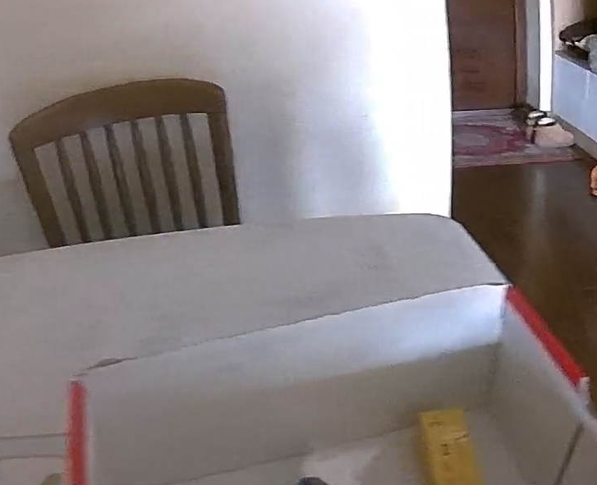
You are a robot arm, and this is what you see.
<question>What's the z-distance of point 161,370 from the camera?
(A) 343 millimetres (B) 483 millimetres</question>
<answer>A</answer>
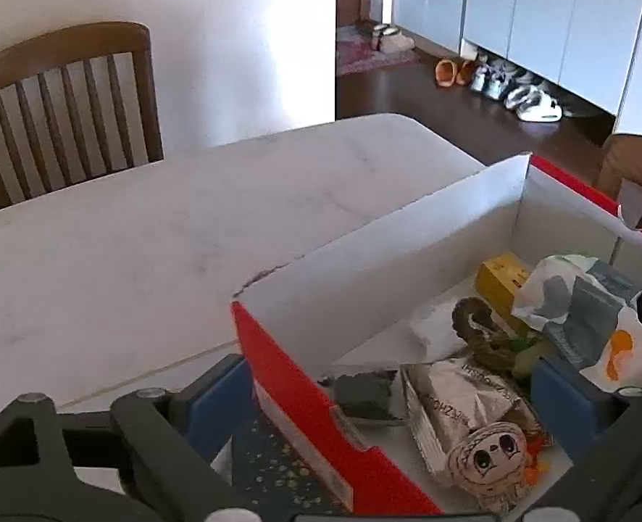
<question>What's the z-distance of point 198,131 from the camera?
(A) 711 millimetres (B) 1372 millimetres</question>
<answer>B</answer>
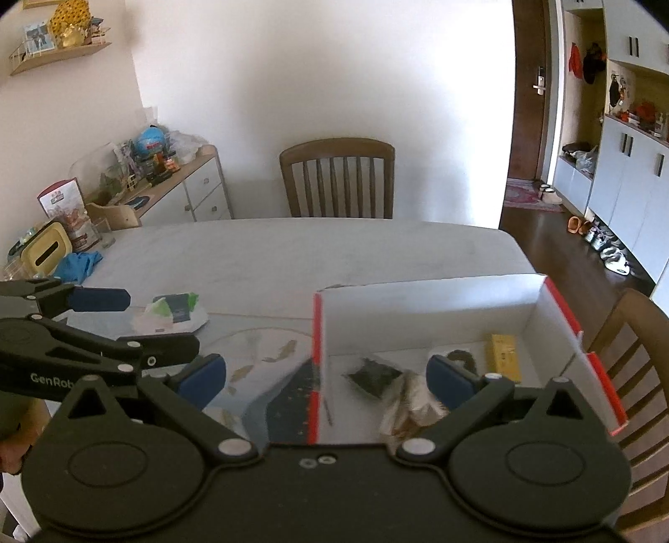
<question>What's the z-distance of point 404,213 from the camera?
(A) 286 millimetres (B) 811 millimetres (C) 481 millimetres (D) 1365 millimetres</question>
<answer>D</answer>
